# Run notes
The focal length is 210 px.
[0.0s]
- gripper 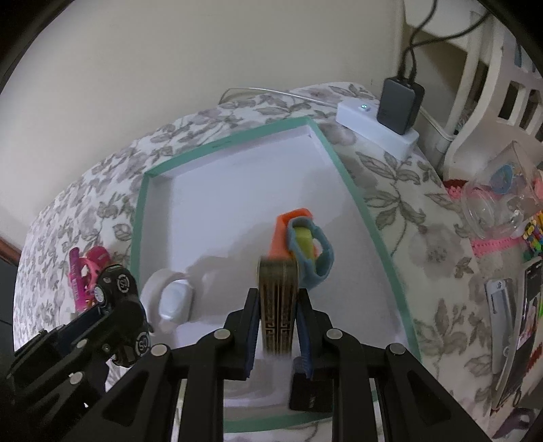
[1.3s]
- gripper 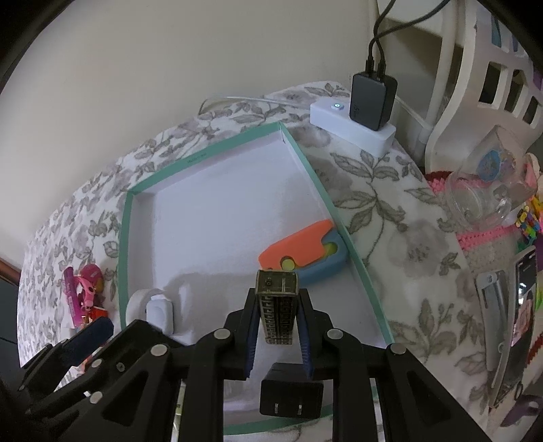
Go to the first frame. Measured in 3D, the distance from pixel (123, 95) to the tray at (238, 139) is 12.8 inches.
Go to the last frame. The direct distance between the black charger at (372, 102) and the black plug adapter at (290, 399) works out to 10.6 inches.
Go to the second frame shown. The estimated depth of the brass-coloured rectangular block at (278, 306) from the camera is 4.2 inches.
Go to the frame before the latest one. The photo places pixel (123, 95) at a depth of 10.6 inches.
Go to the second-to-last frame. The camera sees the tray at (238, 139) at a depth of 9.3 inches.
